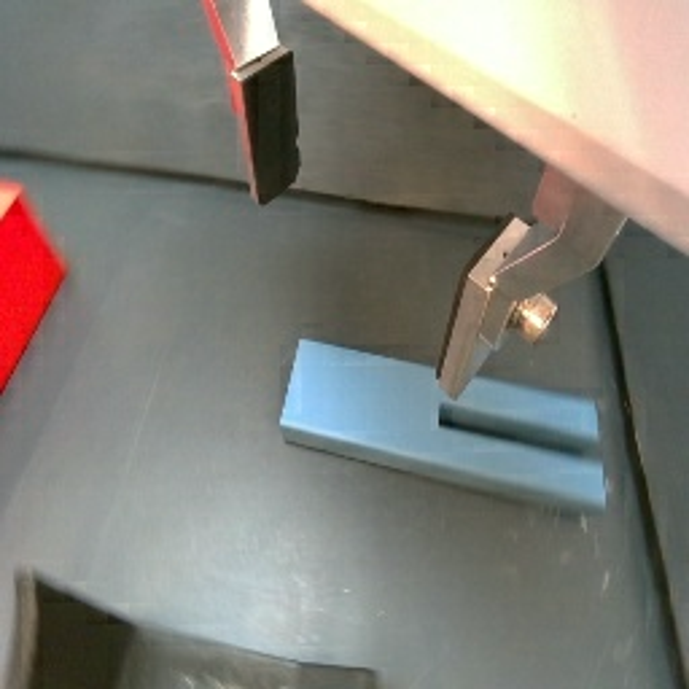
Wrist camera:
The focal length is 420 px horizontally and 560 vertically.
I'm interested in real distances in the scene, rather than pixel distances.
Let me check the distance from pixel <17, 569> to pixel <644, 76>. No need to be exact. 10 inches
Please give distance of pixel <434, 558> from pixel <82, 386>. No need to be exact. 8 inches
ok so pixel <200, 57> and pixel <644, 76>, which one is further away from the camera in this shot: Pixel <200, 57>
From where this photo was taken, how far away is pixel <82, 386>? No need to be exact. 9 inches
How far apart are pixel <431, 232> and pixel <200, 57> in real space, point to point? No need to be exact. 7 inches
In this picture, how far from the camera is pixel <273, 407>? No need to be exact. 9 inches
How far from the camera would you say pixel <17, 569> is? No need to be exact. 8 inches
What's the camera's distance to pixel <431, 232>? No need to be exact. 11 inches
